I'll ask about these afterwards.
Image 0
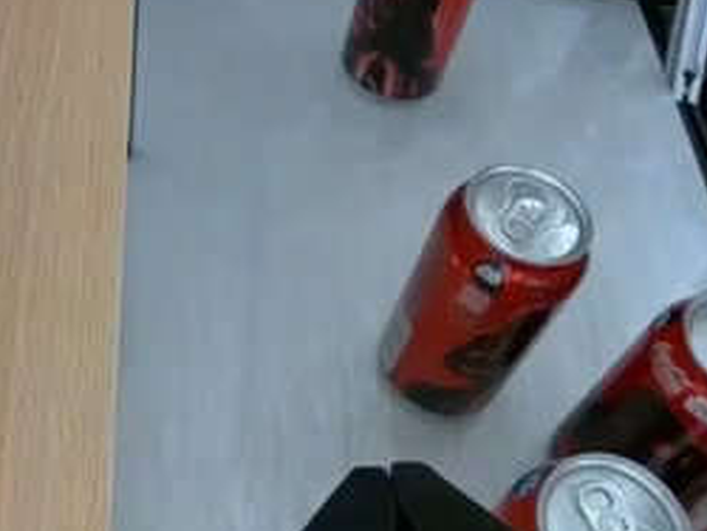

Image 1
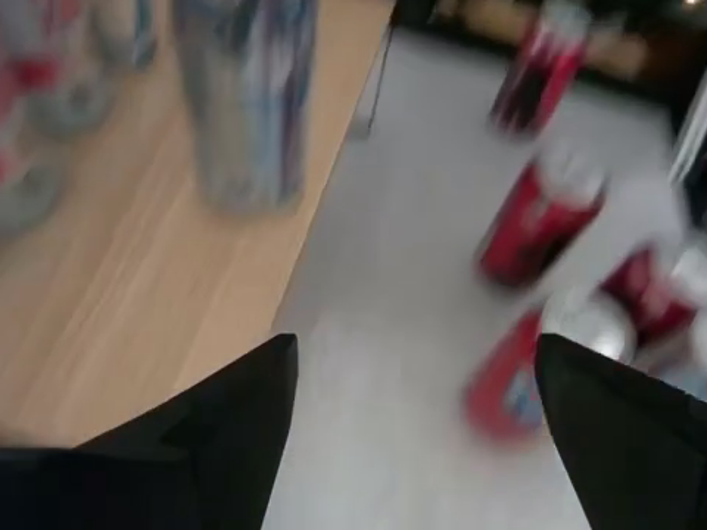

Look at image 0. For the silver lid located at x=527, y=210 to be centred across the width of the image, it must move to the left.
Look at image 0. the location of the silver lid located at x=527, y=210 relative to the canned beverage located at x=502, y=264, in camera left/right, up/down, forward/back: 0.013 m right, 0.023 m up and 0.013 m forward
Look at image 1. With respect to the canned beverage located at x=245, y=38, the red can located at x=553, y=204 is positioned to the right in the frame.
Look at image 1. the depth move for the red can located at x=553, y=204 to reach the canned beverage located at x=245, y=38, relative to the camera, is closer
